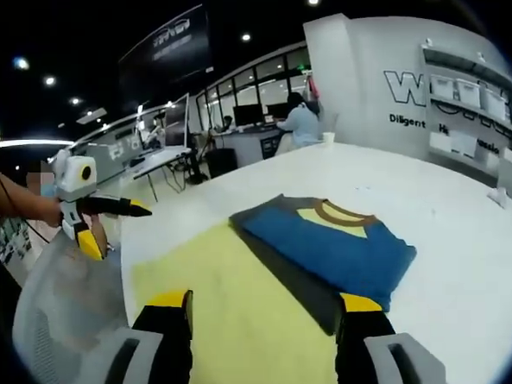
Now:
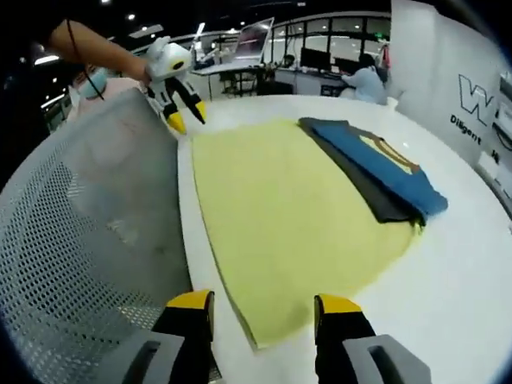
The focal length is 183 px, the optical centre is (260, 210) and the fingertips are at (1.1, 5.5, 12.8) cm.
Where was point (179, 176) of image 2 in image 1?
[127, 316]
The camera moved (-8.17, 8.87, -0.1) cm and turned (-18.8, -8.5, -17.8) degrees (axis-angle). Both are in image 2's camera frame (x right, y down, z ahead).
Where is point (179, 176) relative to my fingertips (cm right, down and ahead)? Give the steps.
In image 1: (127, 316)
Lens distortion: too large to triangulate
Estimated depth ≈ 24.9 cm
Right of the camera ≈ -12.1 cm
Down from the camera ≈ -5.1 cm
Offset = (right, down, depth) − fingertips = (-12.1, -5.1, 24.9) − (1.1, 5.5, 12.8) = (-13.2, -10.6, 12.1) cm
Between the fingers? no
